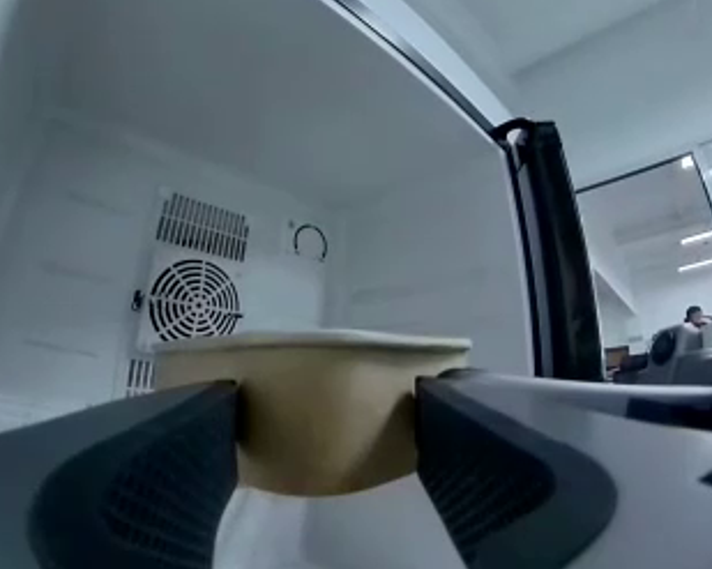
Point <339, 256> has a depth from the camera of 16.2 inches.
Comparing how far point <77, 256> and point <503, 8> are from the camera, the nearer is point <77, 256>.
Measured from the camera, point <346, 236> is 16.3 inches away.
Straight-line distance, point <56, 332> to point <339, 256>: 11.7 inches.
